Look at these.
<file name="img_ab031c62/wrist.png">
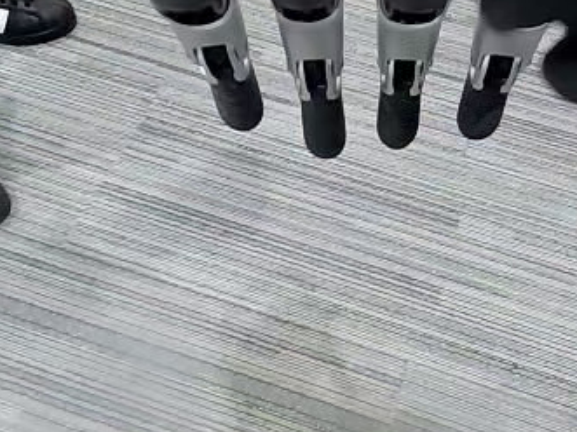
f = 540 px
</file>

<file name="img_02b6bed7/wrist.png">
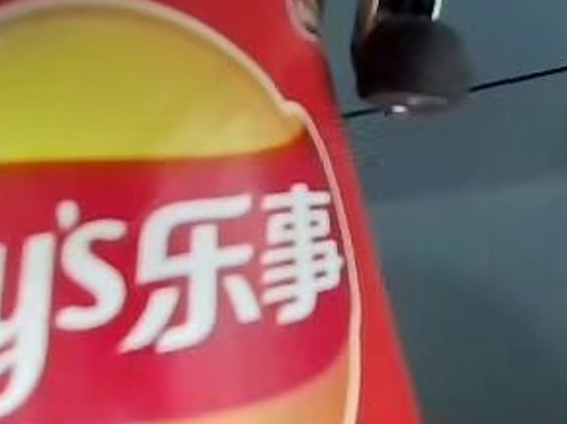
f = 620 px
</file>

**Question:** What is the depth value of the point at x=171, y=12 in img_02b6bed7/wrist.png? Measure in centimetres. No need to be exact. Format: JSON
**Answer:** {"value_cm": 6}

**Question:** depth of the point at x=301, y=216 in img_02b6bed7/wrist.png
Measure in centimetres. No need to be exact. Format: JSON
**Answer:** {"value_cm": 7}

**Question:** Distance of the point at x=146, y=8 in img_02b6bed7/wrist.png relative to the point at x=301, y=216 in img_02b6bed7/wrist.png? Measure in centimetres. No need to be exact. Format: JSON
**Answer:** {"value_cm": 3}

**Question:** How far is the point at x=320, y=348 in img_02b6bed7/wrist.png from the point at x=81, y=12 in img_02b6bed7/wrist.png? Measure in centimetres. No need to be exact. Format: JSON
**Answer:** {"value_cm": 4}

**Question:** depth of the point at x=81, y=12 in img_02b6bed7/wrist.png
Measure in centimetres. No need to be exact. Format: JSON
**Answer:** {"value_cm": 6}

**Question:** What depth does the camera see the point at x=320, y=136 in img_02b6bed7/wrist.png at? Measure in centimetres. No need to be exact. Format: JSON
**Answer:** {"value_cm": 7}

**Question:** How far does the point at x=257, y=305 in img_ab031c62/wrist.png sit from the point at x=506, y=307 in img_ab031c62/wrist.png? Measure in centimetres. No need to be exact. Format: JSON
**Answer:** {"value_cm": 28}

